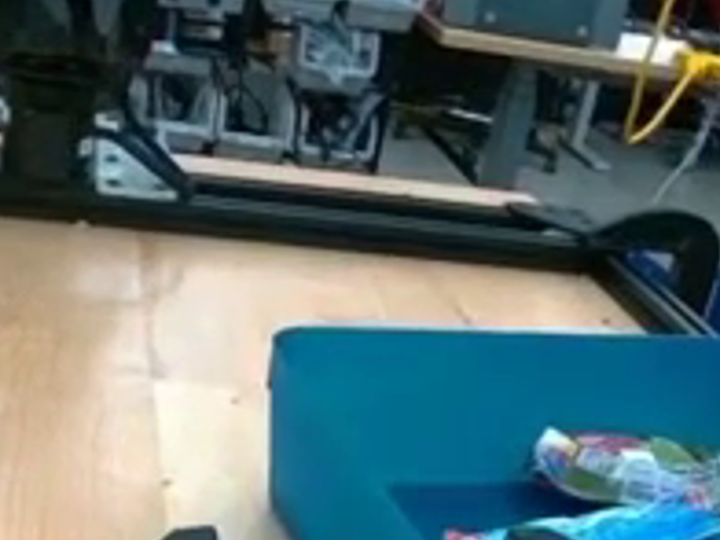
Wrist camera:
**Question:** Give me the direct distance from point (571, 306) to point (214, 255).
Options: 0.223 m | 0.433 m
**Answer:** 0.223 m

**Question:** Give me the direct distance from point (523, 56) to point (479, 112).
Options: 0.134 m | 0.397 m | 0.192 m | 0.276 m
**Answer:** 0.397 m

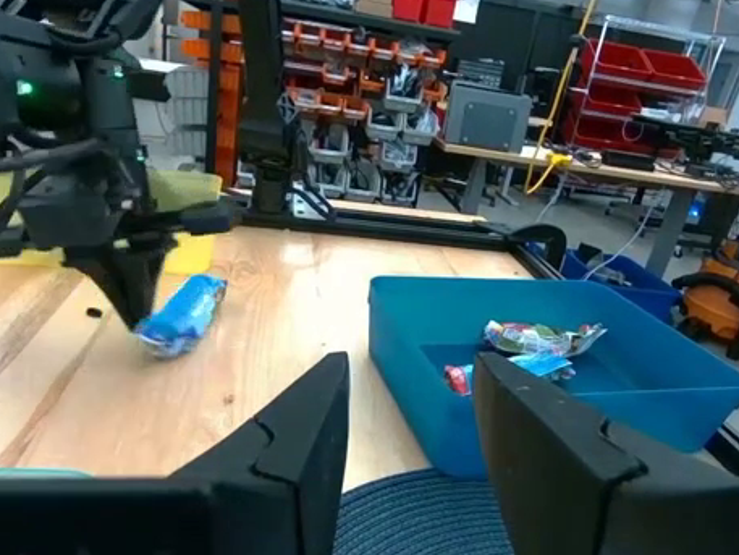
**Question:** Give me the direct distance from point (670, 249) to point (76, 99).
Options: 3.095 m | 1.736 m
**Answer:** 3.095 m

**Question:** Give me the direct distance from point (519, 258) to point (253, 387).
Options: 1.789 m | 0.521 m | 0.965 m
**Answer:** 0.521 m

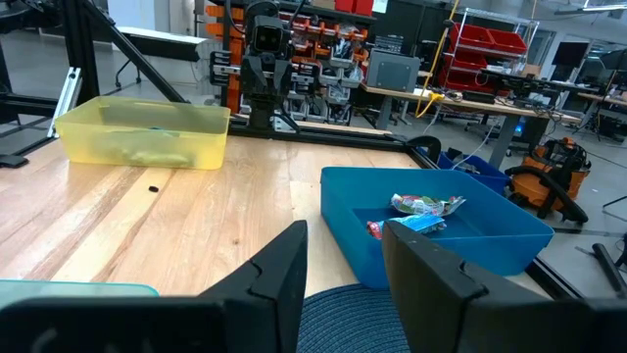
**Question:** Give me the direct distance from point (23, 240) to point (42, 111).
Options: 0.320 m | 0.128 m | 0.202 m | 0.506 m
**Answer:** 0.506 m

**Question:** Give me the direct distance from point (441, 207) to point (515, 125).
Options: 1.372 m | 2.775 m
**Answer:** 2.775 m

